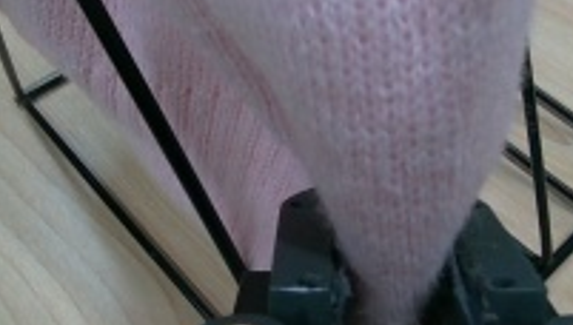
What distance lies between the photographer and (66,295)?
0.208 meters

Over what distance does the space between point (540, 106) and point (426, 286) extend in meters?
0.184

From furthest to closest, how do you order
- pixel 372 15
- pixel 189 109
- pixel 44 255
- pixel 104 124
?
pixel 104 124 > pixel 44 255 > pixel 189 109 > pixel 372 15

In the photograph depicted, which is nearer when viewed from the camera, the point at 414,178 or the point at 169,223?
the point at 414,178

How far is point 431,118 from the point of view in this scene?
7.2 cm

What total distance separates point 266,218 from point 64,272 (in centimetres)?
10.2

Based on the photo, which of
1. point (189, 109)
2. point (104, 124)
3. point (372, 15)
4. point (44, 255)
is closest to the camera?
point (372, 15)

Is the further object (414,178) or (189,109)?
(189,109)

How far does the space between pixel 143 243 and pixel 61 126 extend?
0.066 m

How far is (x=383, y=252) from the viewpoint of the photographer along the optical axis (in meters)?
0.083

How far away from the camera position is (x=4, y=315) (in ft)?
0.671

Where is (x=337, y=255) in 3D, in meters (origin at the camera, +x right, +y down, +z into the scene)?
(0.007, 0.013, 0.088)

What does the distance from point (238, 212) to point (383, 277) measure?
7.1 centimetres

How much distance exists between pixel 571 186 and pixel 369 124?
0.180 metres

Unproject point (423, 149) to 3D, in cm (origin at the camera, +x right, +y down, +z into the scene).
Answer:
(1.7, -0.1, 7.4)

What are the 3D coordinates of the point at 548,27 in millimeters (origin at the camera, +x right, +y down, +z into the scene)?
(117, -60, 272)

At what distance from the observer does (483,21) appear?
6.7cm

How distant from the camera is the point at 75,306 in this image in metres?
0.205

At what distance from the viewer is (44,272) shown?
0.213 m

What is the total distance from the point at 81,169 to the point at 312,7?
0.612 feet

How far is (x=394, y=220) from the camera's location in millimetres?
80

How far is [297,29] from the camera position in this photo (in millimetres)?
68

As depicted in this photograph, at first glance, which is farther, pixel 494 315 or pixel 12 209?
pixel 12 209
